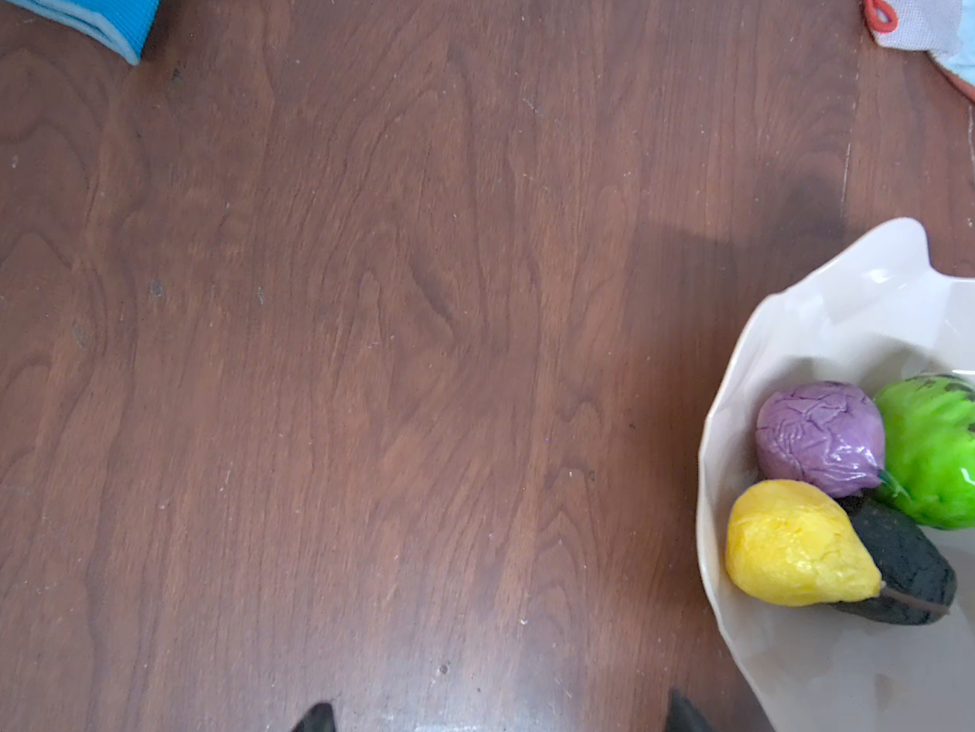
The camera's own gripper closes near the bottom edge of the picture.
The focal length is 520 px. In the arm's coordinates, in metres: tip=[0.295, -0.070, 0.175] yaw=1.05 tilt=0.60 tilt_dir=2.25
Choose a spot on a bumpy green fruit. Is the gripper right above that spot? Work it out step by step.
Bumpy green fruit: pixel (955, 450)
Spot straight below the gripper: (424, 559)
Offset right in the image ≈ 0.239 m
Offset up in the image ≈ 0.050 m
Image right, in the arm's axes = (cos(yaw), sin(yaw)) = (cos(1.05), sin(1.05)) = (0.498, 0.867)
Image up, in the arm's axes = (-sin(yaw), cos(yaw)) = (-0.867, 0.498)
Move = offset right · image right + offset up · image up = 0.239 · (0.498, 0.867) + 0.050 · (-0.867, 0.498) = (0.076, 0.232) m
Target = tip + move = (0.295, -0.070) + (0.076, 0.232) = (0.371, 0.162) m
Length of the move = √(0.076² + 0.232²) = 0.244 m
Lined up (within 0.02 m)? 0.244 ≥ 0.02, so no
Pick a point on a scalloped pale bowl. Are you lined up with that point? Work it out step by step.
Scalloped pale bowl: pixel (897, 297)
Spot straight below the gripper: (424, 559)
Offset right in the image ≈ 0.253 m
Offset up in the image ≈ 0.129 m
Image right, in the arm's axes = (cos(yaw), sin(yaw)) = (cos(1.05), sin(1.05)) = (0.498, 0.867)
Image up, in the arm's axes = (-sin(yaw), cos(yaw)) = (-0.867, 0.498)
Move = offset right · image right + offset up · image up = 0.253 · (0.498, 0.867) + 0.129 · (-0.867, 0.498) = (0.014, 0.284) m
Target = tip + move = (0.295, -0.070) + (0.014, 0.284) = (0.309, 0.214) m
Length of the move = √(0.014² + 0.284²) = 0.284 m
Lined up (within 0.02 m)? 0.284 ≥ 0.02, so no
